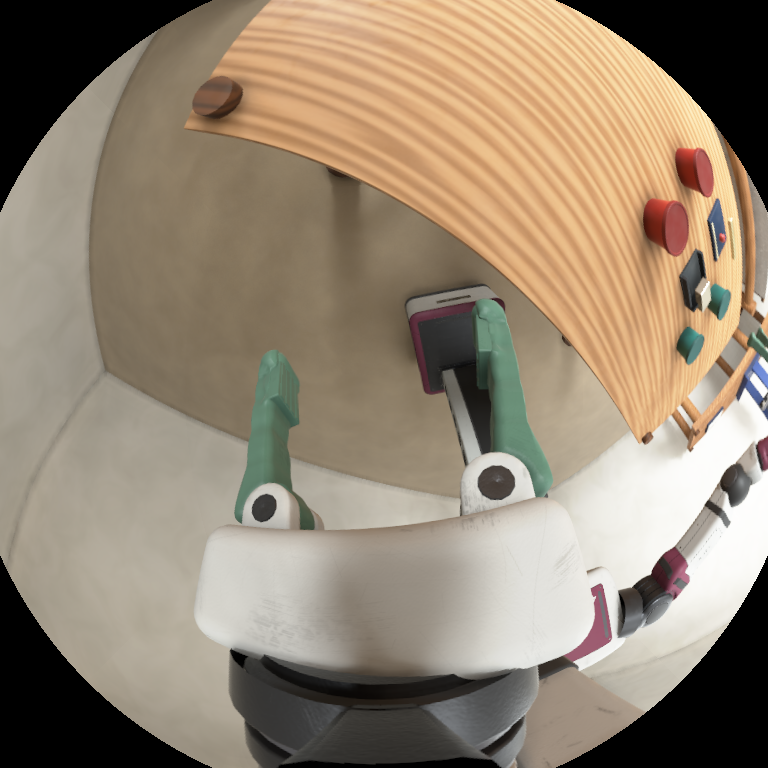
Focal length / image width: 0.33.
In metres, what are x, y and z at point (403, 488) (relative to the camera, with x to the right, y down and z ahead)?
(0.189, 1.014, 2.314)

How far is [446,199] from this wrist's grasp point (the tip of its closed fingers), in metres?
0.247

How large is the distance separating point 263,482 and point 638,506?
137.47 inches

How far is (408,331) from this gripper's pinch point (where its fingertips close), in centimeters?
110.4

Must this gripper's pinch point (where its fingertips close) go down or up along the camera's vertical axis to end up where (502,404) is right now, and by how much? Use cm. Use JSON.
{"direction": "down", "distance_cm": 2.8}

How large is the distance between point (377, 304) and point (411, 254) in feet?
0.904

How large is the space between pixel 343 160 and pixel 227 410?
1.770 metres

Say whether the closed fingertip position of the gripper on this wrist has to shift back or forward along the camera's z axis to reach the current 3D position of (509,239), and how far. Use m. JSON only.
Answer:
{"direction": "forward", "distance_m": 0.142}

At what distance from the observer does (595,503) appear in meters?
2.079

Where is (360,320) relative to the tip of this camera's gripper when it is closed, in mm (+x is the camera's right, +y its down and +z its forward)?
(-107, -277, 1027)

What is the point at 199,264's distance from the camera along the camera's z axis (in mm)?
896

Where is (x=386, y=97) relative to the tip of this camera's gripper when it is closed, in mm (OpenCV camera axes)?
(6, -307, 21)

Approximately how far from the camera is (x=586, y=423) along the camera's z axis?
1.801 meters

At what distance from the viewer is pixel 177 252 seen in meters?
0.830

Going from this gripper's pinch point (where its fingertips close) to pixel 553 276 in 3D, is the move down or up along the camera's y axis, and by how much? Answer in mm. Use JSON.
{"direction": "up", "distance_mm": 144}

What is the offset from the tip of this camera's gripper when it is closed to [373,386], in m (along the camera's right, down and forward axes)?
(-0.056, 0.035, 1.302)

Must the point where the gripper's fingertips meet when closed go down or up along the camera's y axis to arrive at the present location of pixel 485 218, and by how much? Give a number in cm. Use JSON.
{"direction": "up", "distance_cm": 19.2}

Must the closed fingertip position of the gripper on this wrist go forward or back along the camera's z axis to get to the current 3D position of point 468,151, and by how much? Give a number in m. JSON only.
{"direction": "forward", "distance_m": 0.067}

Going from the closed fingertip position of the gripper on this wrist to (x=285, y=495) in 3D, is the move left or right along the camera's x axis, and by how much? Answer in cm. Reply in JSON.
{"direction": "left", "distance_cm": 2.5}

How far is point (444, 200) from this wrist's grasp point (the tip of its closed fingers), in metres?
0.246
